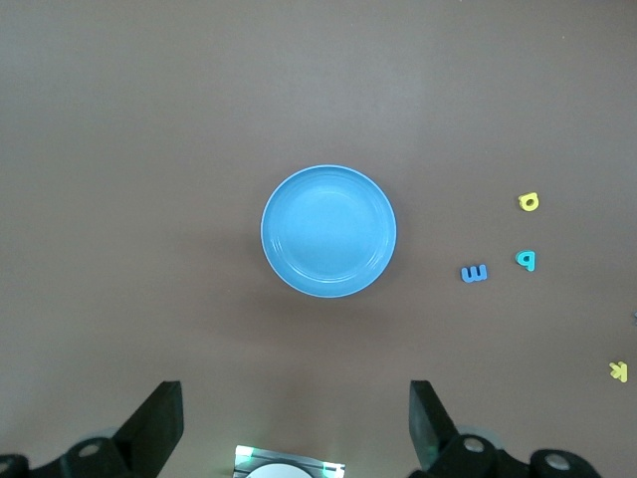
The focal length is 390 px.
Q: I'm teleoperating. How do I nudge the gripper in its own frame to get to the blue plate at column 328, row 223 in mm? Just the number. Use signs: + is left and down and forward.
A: -21, -55, 424
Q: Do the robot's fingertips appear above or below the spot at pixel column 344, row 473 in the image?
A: above
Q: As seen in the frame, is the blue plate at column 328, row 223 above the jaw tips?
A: yes
